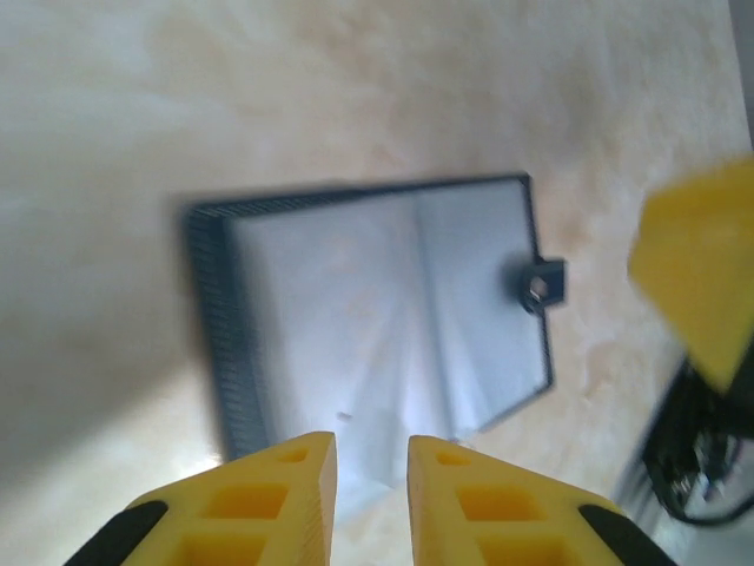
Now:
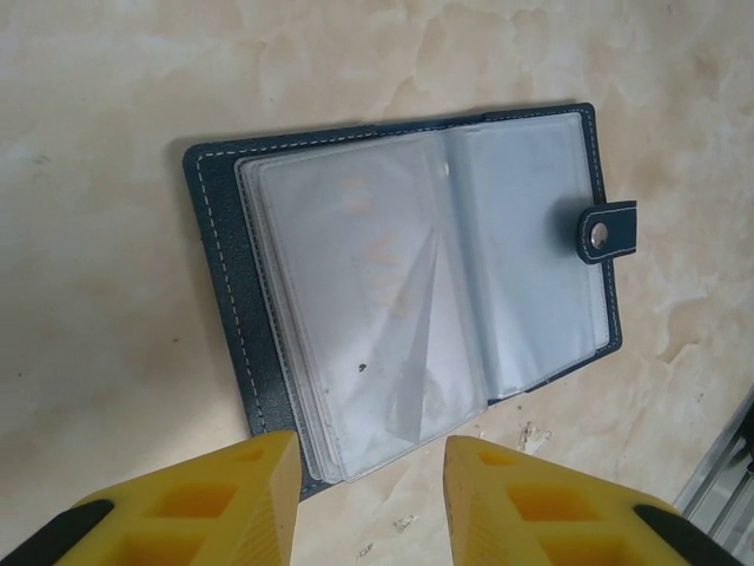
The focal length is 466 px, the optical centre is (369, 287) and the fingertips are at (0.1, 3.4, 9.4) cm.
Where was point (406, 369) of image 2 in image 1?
[380, 417]
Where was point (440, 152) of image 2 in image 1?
[411, 216]
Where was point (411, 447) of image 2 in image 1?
[384, 491]
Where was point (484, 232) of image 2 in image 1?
[446, 287]
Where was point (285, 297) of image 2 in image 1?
[277, 351]
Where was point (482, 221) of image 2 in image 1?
[444, 277]
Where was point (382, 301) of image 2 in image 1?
[361, 353]
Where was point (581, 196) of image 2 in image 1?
[522, 254]
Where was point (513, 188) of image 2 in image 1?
[469, 247]
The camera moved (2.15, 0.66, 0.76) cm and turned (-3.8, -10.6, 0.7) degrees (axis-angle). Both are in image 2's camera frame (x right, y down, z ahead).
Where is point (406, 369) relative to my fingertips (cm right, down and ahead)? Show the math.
In image 1: (380, 417)
Lens distortion: small
Corrected for the turn = (380, 417) rotated by (3.8, 10.6, -0.7) degrees = (468, 386)
Shift in x = 468 − 406 = 62 px
Pixels from centre = 468 − 369 = 99 px
Depth = (focal length × move right − pixels from centre × move ahead) / shift = (466 × 2.15 − 99 × 0.76) / 62 = (1001.9 − 75.24) / 62 = 926.66 / 62 = 14.9 cm
Right of the camera = (x − centre x) × depth / focal length = (406 − 369) × 14.9 / 466 = 1.2 cm
Down from the camera = (y − centre y) × depth / focal length = (369 − 287) × 14.9 / 466 = 2.6 cm
Offset = (right, down, depth) − fingertips = (1.2, 2.6, 14.9) − (0.1, 3.4, 9.4) = (1.1, -0.8, 5.5) cm
Is that point where the fingertips would close? no
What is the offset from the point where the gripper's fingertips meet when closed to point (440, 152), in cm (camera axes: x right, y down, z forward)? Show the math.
In image 1: (411, 216)
Lens distortion: small
Corrected for the turn = (411, 216) rotated by (3.8, 10.6, -0.7) degrees = (500, 180)
Shift in x = 500 − 440 = 60 px
Pixels from centre = 500 − 369 = 131 px
Depth = (focal length × move right − pixels from centre × move ahead) / shift = (466 × 2.15 − 131 × 0.76) / 60 = (1001.9 − 99.56) / 60 = 902.34 / 60 = 15.0 cm
Right of the camera = (x − centre x) × depth / focal length = (440 − 369) × 15.0 / 466 = 2.3 cm
Down from the camera = (y − centre y) × depth / focal length = (152 − 287) × 15.0 / 466 = -4.3 cm
Offset = (right, down, depth) − fingertips = (2.3, -4.3, 15.0) − (0.1, 3.4, 9.4) = (2.2, -7.7, 5.6) cm
Is that point where the fingertips would close? no
